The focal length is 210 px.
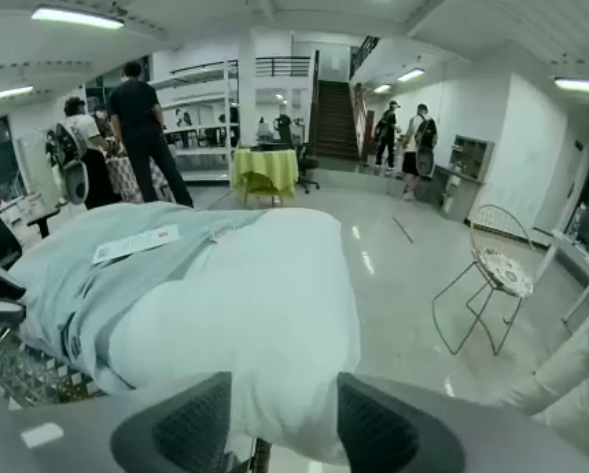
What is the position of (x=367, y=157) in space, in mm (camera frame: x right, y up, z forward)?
(1881, 2077, 5255)

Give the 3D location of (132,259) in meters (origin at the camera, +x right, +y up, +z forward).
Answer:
(-0.227, -0.024, 0.243)

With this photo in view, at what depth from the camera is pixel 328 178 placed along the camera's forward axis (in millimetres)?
3739

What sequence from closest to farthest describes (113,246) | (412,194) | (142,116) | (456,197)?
(113,246) < (142,116) < (456,197) < (412,194)

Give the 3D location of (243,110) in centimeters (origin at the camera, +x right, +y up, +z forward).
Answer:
(-81.2, 213.4, 325.5)

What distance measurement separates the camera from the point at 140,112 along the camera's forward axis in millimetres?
1554

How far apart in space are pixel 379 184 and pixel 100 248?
407.8cm

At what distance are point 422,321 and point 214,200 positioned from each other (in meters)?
2.785

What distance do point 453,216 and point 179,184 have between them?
12.714ft

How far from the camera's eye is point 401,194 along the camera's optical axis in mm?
3725

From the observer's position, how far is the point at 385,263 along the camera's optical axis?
1.709 m

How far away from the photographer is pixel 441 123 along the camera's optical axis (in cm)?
355.1

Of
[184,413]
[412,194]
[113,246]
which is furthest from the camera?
[412,194]

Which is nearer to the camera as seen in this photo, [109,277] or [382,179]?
[109,277]

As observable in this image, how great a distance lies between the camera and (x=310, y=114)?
5.004 metres

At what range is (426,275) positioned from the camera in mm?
1600

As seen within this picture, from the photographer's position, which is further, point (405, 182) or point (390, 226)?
point (405, 182)

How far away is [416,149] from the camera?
3.071 m

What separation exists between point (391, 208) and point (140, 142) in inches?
127.90

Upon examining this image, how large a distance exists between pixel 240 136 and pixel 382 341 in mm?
3609

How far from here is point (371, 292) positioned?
4.486ft

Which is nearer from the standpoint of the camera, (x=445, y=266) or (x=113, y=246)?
(x=113, y=246)

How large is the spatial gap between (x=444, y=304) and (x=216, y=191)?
322.2 centimetres
